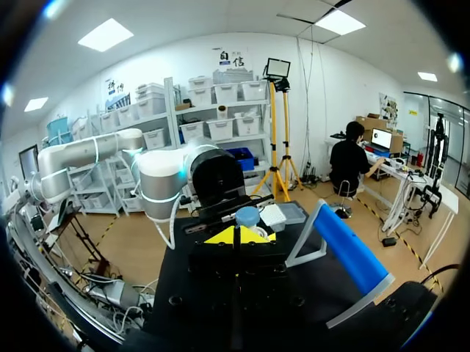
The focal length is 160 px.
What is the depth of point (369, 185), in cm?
208.0
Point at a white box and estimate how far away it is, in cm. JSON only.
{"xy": [221, 128], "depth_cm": 166.4}
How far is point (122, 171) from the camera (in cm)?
182.0
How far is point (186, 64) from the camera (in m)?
1.821
